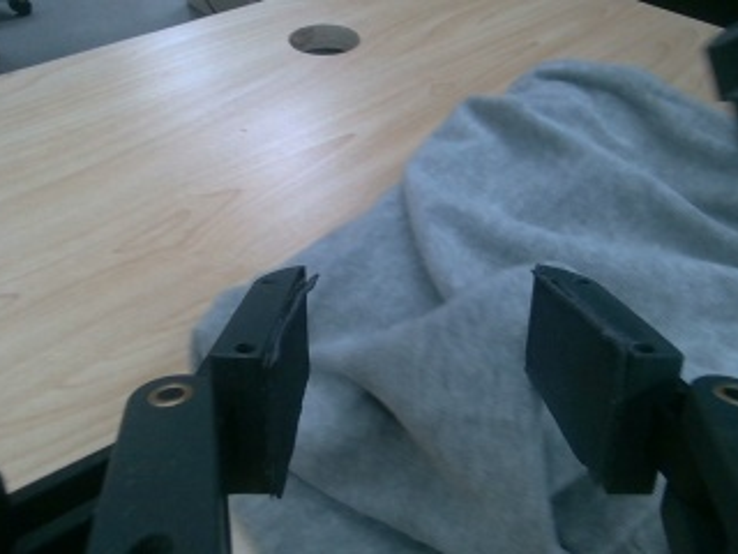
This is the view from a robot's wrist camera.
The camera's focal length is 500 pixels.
**Question:** Judge whether point (367, 181) lies more than 100 millimetres away from the camera.
A: Yes
B: No
**Answer:** A

**Question:** Tell me the distance from the camera to point (266, 363).
A: 68 millimetres
B: 109 millimetres
C: 42 millimetres
D: 174 millimetres
**Answer:** A

**Question:** Is the distance from the camera to point (476, 488) smaller than the distance from the camera to point (367, 398)?
A: Yes
B: No
**Answer:** A

**Question:** Find the depth of point (469, 121).
A: 208 millimetres
B: 341 millimetres
**Answer:** A

**Question:** How far back from the lens is point (443, 250)?
A: 336 millimetres
B: 687 millimetres
C: 165 millimetres
**Answer:** C

**Question:** How far does the camera sit from point (575, 195)?
A: 342 millimetres
B: 51 millimetres
C: 97 millimetres
D: 182 millimetres
**Answer:** D

**Question:** In the actual world, point (476, 488) is how far from point (367, 398)?
A: 41 millimetres
B: 87 millimetres
**Answer:** A

